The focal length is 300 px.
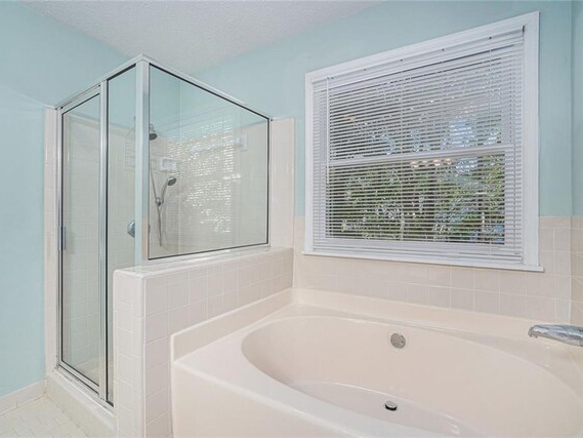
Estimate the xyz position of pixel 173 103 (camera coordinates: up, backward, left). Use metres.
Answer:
(0.62, -1.58, 0.64)

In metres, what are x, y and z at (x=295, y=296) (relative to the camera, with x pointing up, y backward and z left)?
(-0.56, -2.13, -0.02)

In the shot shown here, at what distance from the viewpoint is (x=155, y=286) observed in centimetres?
120

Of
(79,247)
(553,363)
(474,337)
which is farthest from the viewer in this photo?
(79,247)

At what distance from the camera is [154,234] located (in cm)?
141

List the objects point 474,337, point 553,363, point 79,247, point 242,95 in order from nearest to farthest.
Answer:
point 553,363, point 474,337, point 79,247, point 242,95

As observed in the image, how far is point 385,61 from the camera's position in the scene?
1.86m

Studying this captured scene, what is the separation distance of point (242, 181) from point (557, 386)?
6.15 ft

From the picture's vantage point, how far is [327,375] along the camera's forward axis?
1762 mm

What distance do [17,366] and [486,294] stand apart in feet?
9.10

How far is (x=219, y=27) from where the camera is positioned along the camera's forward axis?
2083mm

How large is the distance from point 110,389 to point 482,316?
1.98m

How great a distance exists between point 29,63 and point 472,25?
2.67 m

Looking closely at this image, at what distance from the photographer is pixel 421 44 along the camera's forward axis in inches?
69.4

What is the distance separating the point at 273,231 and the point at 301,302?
55cm

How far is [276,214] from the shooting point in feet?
7.26

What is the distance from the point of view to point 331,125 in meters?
2.04

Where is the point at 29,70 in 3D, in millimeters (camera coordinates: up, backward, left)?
(945, -1827, 1673)

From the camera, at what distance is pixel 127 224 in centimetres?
146

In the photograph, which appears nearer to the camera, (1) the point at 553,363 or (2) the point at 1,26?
(1) the point at 553,363

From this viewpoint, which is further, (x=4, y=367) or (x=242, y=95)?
(x=242, y=95)

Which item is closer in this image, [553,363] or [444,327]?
[553,363]

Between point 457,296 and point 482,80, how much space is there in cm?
118
